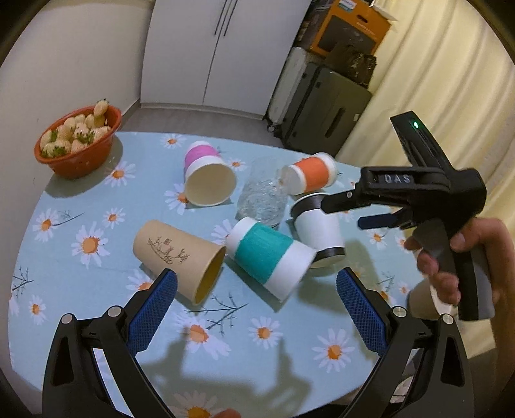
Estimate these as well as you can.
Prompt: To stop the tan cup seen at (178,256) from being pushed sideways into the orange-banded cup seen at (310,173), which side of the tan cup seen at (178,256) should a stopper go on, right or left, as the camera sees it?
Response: right

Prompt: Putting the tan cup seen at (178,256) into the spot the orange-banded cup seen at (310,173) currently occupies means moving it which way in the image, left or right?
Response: right

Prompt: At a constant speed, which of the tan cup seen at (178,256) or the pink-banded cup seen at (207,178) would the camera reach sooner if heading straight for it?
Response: the tan cup

